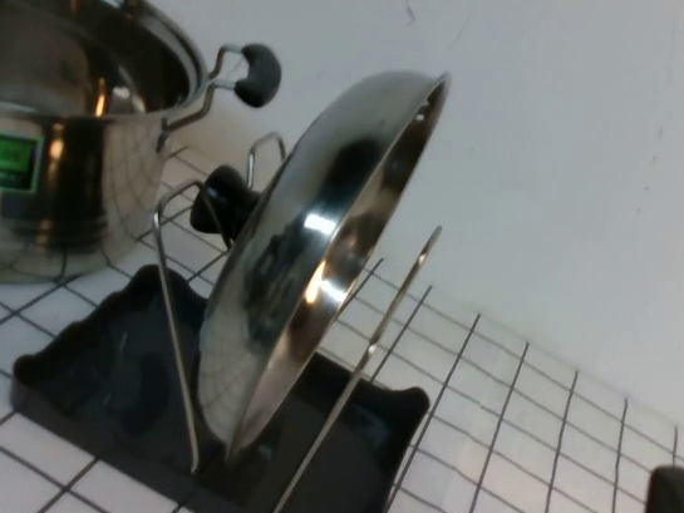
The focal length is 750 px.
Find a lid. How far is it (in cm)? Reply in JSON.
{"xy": [299, 253], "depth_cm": 28.9}
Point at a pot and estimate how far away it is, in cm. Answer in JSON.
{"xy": [102, 75], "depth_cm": 54.2}
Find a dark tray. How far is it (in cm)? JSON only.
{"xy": [102, 385], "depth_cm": 43.2}
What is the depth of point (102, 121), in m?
0.41
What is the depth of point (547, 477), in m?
0.54
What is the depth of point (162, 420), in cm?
43.1
